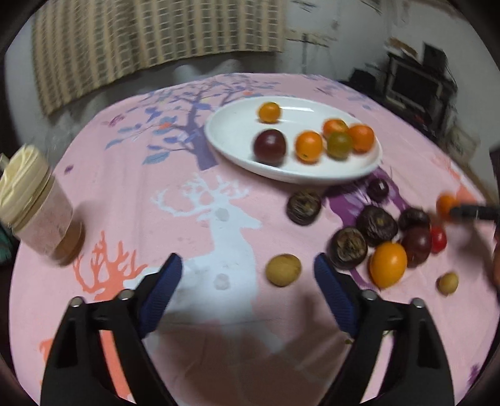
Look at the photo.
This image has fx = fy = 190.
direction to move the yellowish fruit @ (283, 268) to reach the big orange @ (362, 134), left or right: right
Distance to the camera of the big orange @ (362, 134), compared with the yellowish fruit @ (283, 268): farther.
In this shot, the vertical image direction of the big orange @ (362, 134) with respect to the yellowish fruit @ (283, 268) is up.
